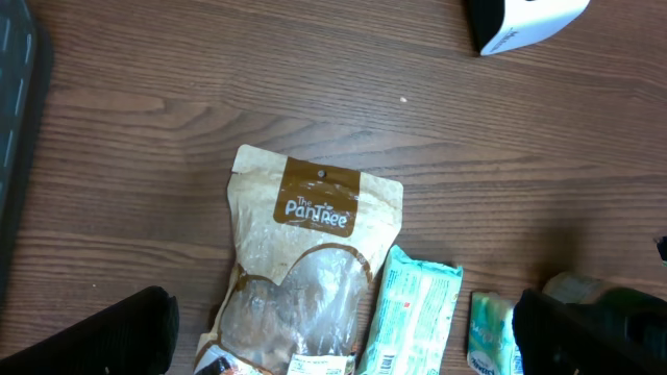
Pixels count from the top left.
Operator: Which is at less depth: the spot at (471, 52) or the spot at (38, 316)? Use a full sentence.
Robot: Checking the spot at (471, 52) against the spot at (38, 316), the one with less depth is the spot at (38, 316).
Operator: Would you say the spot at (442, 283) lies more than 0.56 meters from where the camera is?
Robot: no
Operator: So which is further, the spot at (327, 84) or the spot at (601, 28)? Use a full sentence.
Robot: Of the spot at (327, 84) and the spot at (601, 28), the one with the larger depth is the spot at (601, 28).
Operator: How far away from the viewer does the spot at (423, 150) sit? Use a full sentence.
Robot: The picture puts the spot at (423, 150) at a depth of 0.333 meters.
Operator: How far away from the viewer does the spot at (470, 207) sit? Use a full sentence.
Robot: Seen from the camera, the spot at (470, 207) lies at a depth of 0.342 meters.
